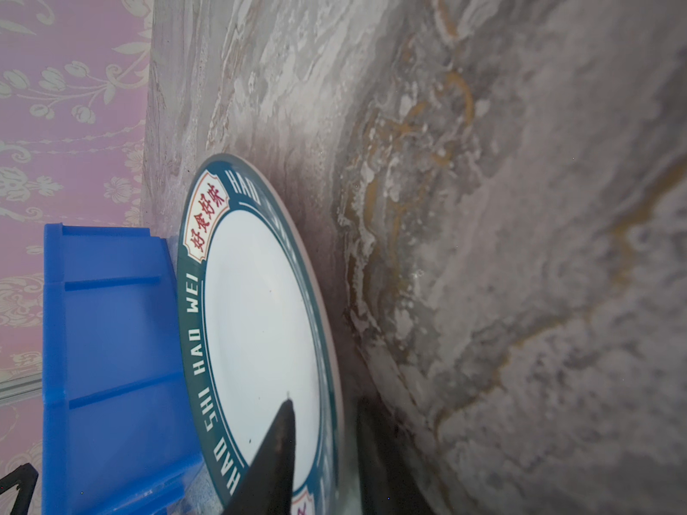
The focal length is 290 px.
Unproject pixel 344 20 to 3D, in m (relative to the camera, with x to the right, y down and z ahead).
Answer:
(0.000, -0.072, 0.093)

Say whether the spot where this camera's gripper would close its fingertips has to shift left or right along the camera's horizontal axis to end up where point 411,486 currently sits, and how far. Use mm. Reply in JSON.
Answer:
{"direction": "right", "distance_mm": 22}

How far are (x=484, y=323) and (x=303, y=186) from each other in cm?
7.9

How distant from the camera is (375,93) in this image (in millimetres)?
86

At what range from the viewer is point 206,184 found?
15.4cm

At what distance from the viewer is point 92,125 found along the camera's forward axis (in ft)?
1.191

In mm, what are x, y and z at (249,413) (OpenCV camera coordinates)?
(-53, 81, 159)

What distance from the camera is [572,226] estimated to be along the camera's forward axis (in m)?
0.056

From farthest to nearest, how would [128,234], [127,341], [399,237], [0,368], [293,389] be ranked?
[0,368] → [128,234] → [127,341] → [293,389] → [399,237]

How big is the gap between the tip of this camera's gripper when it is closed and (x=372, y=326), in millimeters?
32

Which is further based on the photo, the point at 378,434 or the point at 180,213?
the point at 180,213

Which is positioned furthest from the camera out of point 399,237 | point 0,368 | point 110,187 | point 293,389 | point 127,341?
point 0,368

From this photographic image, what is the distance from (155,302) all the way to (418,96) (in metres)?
0.276

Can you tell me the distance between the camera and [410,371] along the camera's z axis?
0.086m

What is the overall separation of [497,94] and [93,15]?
17.10 inches

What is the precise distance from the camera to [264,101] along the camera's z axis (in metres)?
0.134

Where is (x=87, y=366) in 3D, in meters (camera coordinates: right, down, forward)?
(-0.182, 0.073, 0.196)

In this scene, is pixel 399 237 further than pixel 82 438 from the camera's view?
No

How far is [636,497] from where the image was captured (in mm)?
54

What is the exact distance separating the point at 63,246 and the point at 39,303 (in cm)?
47.7

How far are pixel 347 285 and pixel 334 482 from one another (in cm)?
5.4

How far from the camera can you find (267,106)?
13.2 centimetres

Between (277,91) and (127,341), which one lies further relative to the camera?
(127,341)

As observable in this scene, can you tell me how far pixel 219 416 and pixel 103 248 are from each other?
0.637 feet

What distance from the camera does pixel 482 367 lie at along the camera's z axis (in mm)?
71

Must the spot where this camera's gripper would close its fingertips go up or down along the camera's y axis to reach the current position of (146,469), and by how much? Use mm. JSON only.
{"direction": "down", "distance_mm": 83}

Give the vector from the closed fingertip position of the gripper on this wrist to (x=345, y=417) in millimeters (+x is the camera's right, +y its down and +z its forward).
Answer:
(8, 7, 13)
